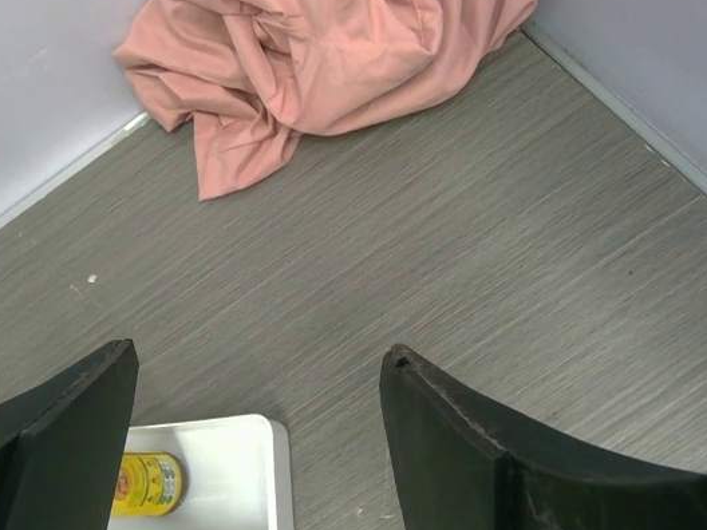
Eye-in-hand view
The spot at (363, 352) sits 407 millimeters from the camera.
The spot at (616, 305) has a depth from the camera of 392 millimeters.
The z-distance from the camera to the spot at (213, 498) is 385 millimeters.
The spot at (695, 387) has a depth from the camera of 370 millimeters.
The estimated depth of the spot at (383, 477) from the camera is 377 millimeters.
